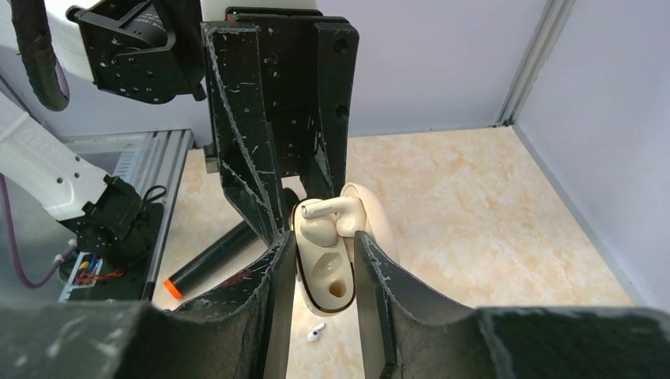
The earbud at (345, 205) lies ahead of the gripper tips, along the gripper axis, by 1.2 centimetres.
